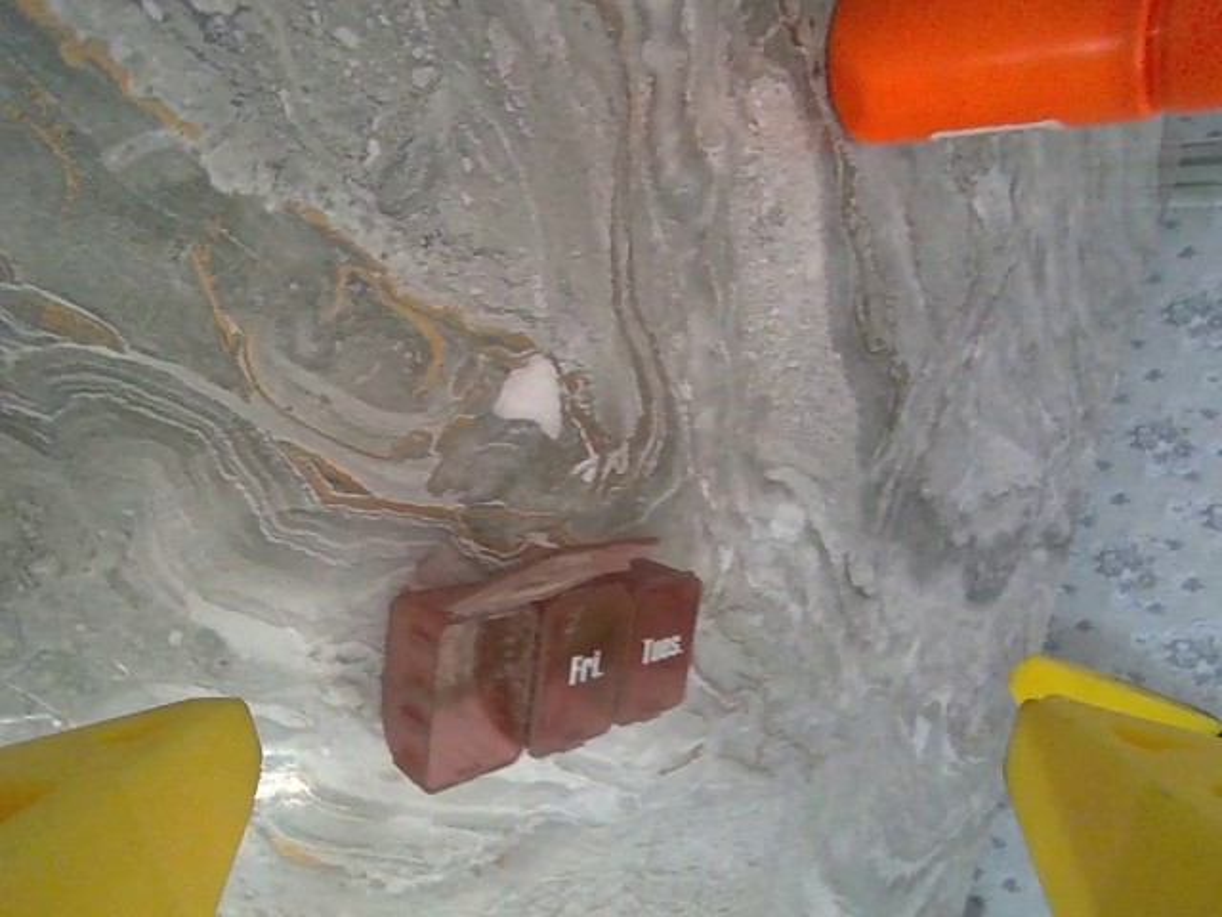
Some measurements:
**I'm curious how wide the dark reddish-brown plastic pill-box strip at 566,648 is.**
0.045 m

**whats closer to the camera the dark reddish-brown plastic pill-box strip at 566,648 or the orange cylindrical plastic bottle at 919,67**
The dark reddish-brown plastic pill-box strip

